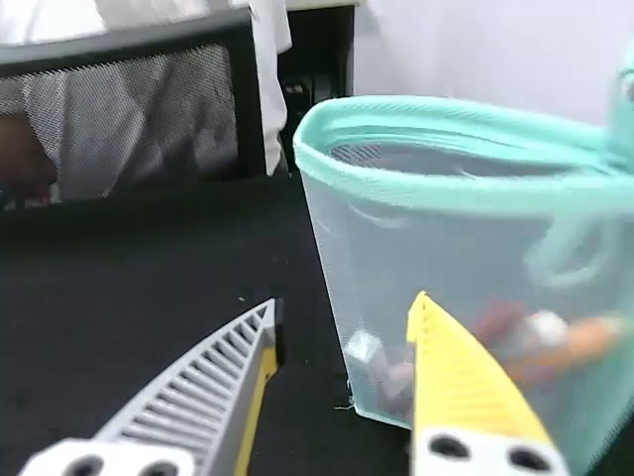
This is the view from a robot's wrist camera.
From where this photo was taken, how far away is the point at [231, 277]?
~37.5 centimetres
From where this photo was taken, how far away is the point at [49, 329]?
~34.4 centimetres
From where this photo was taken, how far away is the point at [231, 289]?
~36.6 centimetres
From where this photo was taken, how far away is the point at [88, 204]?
~45.8 centimetres
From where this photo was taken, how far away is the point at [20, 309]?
~36.0 centimetres
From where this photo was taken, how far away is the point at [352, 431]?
~27.4 centimetres
